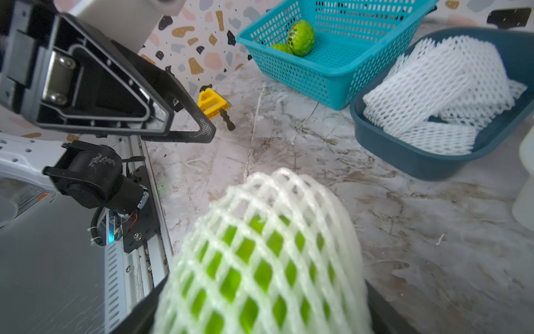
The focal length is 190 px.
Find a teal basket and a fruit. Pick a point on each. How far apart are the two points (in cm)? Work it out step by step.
Teal basket: pixel (364, 30), depth ~ 44.2 cm
Fruit: pixel (301, 37), depth ~ 46.5 cm
Offset in the image plane ~ 14.5 cm
Depth offset = 46.5 - 44.2 = 2.3 cm
Total distance = sqrt(offset in the image plane**2 + depth offset**2) = sqrt(14.5**2 + 2.3**2) = 14.7 cm
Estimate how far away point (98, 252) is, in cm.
37.2
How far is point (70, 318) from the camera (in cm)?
31.2
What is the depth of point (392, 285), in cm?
20.8
